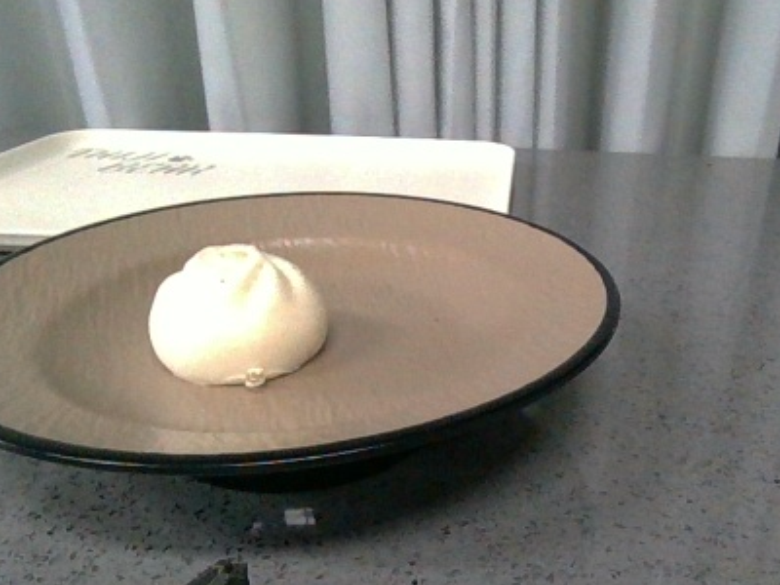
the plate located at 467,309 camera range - 302 millimetres
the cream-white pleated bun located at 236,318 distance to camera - 241 millimetres
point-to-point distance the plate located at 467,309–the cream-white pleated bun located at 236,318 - 93 millimetres
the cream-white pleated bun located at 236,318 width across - 56 millimetres
